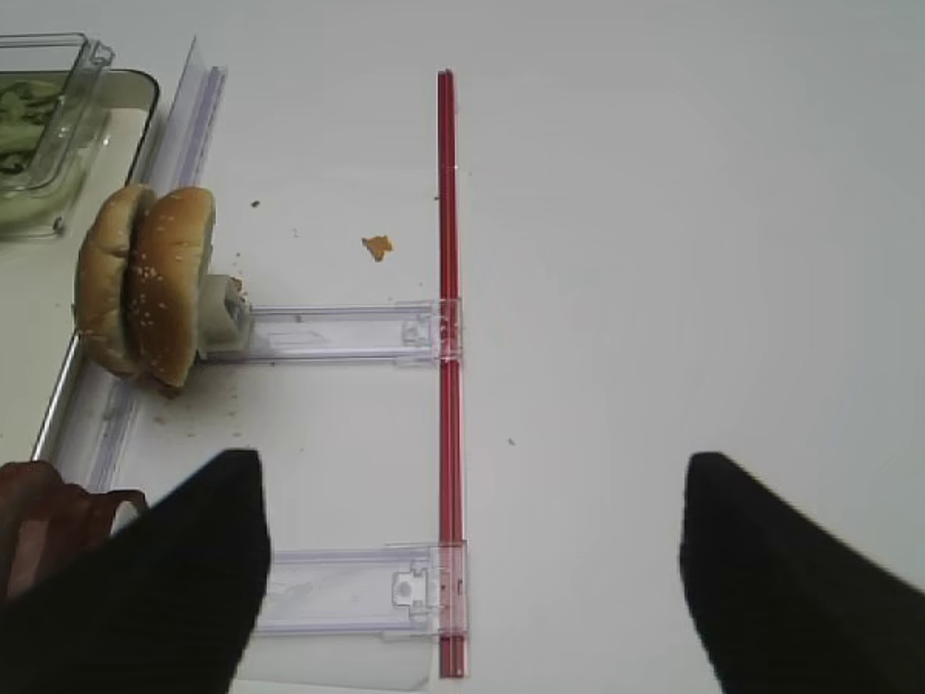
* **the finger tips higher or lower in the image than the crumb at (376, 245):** lower
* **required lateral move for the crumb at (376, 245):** left
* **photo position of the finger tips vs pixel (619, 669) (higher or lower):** higher
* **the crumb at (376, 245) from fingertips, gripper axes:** left 5.6 cm, then down 5.9 cm, then forward 32.5 cm
